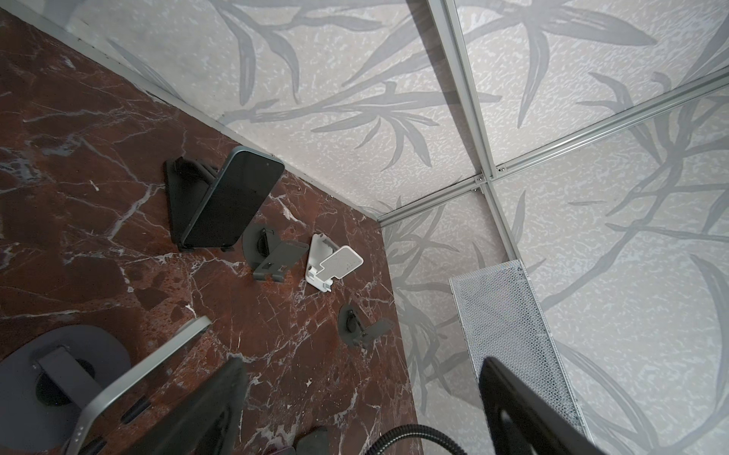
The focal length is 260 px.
As seen in the photo, from the dark stand near (272, 254) the gripper is off to the right.
Best lateral move for the gripper to clear the white phone stand near (332, 261): right.
